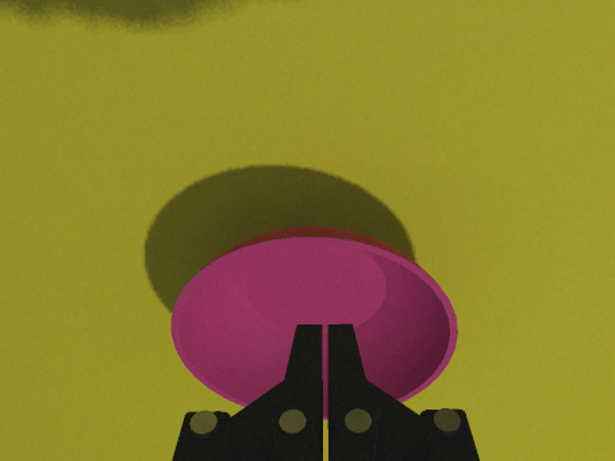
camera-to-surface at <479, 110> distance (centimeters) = 24
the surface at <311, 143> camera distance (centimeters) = 25
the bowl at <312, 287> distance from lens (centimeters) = 29
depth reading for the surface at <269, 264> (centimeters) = 28
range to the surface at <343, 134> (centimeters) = 24
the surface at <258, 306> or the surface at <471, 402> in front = surface at <258, 306>
